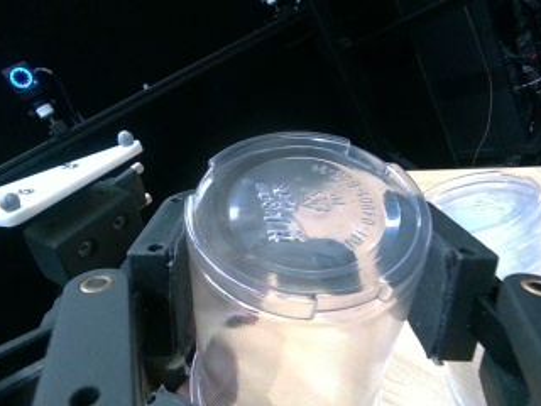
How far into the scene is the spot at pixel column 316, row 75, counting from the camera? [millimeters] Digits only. 1466
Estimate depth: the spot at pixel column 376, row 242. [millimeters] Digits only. 78
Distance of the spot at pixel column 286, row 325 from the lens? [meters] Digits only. 0.071
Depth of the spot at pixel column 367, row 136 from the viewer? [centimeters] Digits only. 154.0
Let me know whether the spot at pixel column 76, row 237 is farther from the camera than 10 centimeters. Yep
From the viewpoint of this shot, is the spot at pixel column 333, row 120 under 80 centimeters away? Nope
